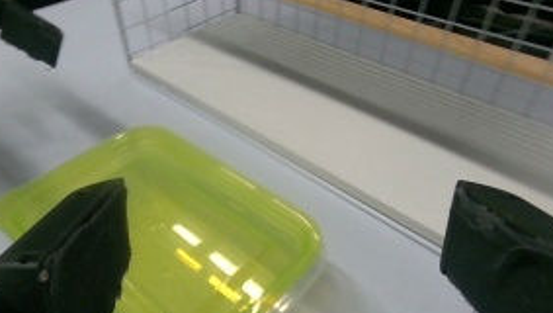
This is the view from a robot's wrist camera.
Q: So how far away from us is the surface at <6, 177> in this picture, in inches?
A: That's 11.9 inches.
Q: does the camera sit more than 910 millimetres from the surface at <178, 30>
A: no
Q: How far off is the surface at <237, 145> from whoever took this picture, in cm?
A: It's 33.7 centimetres away.
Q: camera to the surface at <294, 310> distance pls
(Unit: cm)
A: About 22.9 centimetres from the camera.
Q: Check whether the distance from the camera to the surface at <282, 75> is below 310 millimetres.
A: no
